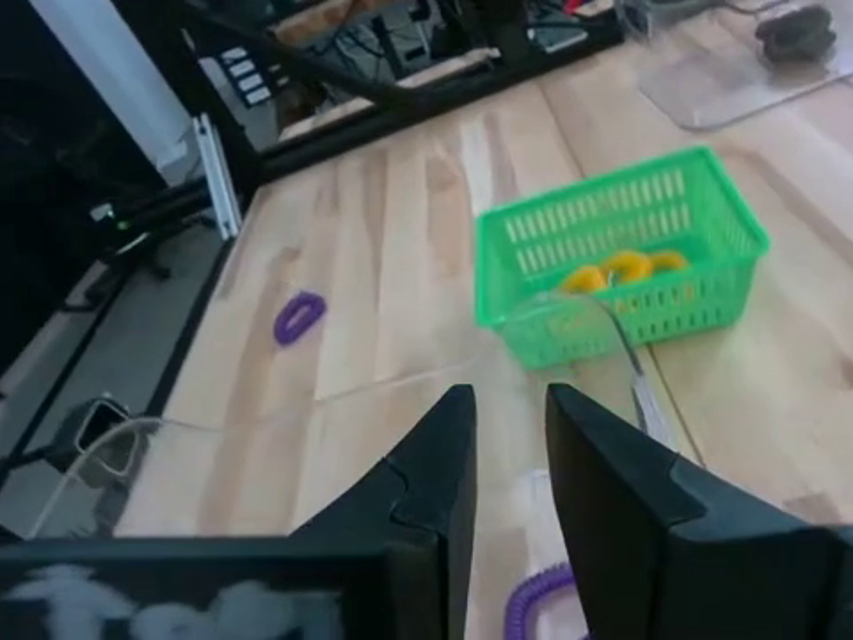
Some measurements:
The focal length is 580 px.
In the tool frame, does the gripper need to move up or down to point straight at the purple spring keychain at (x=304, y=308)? Down.
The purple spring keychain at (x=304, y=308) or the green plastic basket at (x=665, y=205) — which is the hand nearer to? The green plastic basket.
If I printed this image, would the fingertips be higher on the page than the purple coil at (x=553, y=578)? Yes.
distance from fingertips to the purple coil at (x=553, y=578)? 17.9 centimeters.
